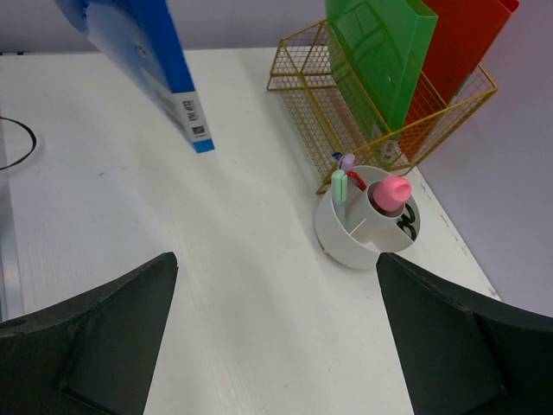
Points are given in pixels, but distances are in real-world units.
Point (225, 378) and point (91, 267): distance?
8.8 in
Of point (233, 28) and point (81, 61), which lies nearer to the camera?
point (81, 61)
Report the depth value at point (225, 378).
16.6 in
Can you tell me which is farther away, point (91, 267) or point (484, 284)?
point (484, 284)
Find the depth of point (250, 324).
18.2 in
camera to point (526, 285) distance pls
21.9 in
